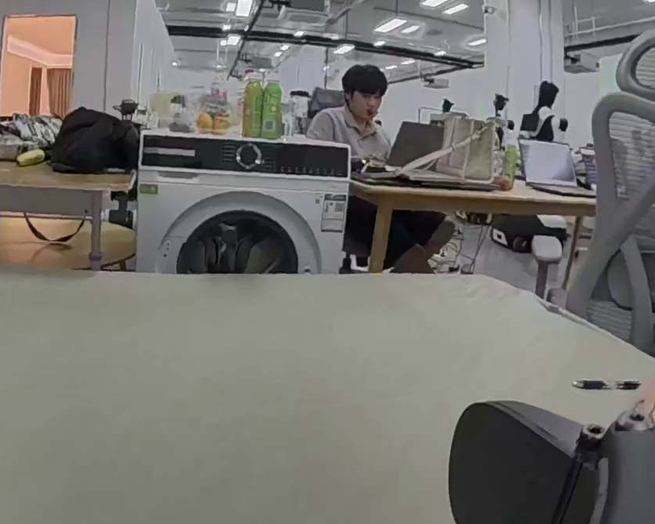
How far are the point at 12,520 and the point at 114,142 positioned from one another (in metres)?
0.967

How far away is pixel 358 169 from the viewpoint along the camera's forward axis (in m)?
1.408

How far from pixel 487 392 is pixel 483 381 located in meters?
0.029

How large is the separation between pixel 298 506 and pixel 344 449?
94mm

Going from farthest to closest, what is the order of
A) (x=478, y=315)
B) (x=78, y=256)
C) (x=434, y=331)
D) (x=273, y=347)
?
(x=78, y=256), (x=478, y=315), (x=434, y=331), (x=273, y=347)

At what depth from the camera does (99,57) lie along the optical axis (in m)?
4.902

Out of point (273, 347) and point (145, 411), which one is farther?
point (273, 347)

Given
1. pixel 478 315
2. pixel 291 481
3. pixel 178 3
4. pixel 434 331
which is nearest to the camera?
pixel 291 481

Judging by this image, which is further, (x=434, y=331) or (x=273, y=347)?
(x=434, y=331)

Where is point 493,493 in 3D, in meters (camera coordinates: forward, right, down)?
(0.099, 0.043, 0.056)

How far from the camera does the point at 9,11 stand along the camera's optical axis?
13.790 ft

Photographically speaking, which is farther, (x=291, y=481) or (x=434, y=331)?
(x=434, y=331)

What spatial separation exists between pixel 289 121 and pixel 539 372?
0.965 meters

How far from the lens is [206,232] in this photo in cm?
120.0

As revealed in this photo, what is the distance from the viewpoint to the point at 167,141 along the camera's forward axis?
1.079 m

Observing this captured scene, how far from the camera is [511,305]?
910 millimetres

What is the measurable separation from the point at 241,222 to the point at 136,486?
95.5 cm

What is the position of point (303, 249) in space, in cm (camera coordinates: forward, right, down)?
(127.2, -6.6, -3.6)

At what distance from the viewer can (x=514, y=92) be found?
5.781 m

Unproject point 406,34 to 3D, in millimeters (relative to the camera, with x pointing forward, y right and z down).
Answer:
(7728, 1704, -4168)

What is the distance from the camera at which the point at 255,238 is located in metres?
1.255

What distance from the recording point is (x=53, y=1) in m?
4.404

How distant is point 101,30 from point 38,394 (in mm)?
6037
